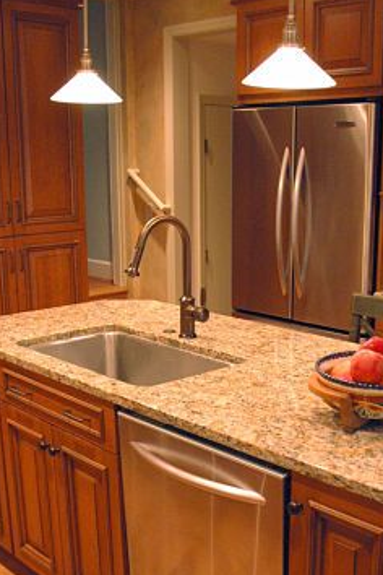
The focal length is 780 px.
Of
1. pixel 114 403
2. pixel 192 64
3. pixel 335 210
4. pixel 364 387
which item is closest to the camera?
pixel 364 387

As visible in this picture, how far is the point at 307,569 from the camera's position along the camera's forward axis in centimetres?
169

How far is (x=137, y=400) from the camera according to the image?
2080 millimetres

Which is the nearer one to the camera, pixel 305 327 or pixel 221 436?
pixel 221 436

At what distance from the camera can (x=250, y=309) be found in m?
4.35

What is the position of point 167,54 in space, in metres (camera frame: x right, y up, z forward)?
(-0.14, 1.47, 5.16)

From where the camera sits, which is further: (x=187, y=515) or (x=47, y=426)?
(x=47, y=426)

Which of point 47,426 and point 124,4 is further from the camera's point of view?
point 124,4

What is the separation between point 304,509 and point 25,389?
1.22 m

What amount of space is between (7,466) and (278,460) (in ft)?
4.60

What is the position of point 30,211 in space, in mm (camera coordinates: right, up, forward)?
(-855, 394, 4280)

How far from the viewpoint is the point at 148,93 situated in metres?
5.34

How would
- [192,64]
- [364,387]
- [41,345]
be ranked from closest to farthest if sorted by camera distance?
[364,387]
[41,345]
[192,64]

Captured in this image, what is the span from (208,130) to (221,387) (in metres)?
3.60

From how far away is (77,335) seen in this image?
2908 mm

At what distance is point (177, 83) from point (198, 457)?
372 centimetres

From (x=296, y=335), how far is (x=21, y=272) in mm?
1944

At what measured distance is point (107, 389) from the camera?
2200 mm

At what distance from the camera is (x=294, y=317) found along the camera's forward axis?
13.5 feet

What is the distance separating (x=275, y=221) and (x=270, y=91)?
667 mm

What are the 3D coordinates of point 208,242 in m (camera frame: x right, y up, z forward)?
(0.13, 0.32, 5.71)

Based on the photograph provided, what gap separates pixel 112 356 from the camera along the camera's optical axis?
2.99 metres

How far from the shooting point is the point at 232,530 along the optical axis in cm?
184
